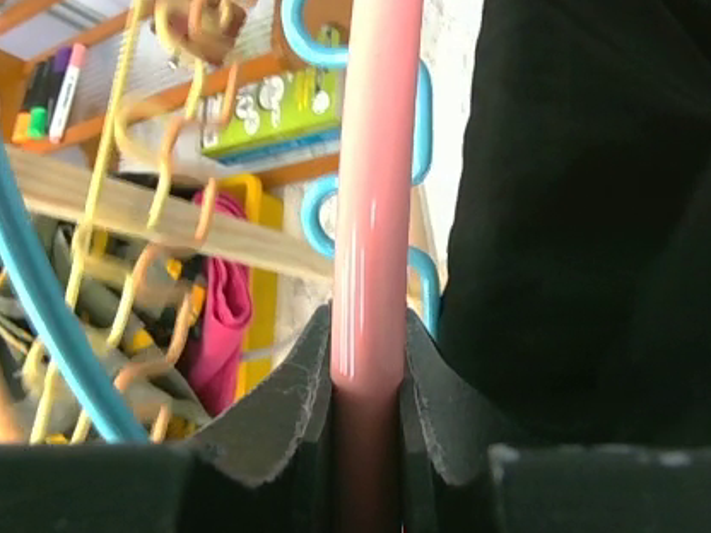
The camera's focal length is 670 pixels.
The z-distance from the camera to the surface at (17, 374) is 60.0 centimeters.
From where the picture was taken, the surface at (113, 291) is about 59.8 centimeters away.
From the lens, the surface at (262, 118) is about 70.6 centimeters away.
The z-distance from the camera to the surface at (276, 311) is 72.3 centimeters.
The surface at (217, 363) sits 61.2 centimeters from the camera.
